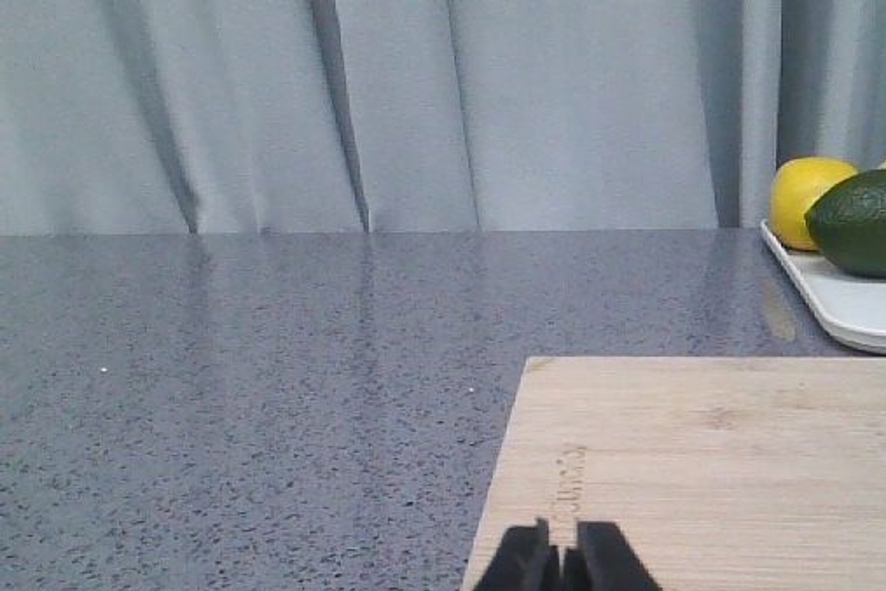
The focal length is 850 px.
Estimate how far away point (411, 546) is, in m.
0.275
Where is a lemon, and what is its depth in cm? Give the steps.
Location: (801, 179)
Edges: (781, 240), (823, 158)
Span in the image = sqrt((823 - 781)^2 + (240 - 158)^2) = 92 px
Physical span: about 5.9 cm
Depth = focal length * physical span / span in the image = 850 * 5.9 / 92 = 54.5 cm
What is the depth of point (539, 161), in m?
0.653
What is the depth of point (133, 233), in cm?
68.5
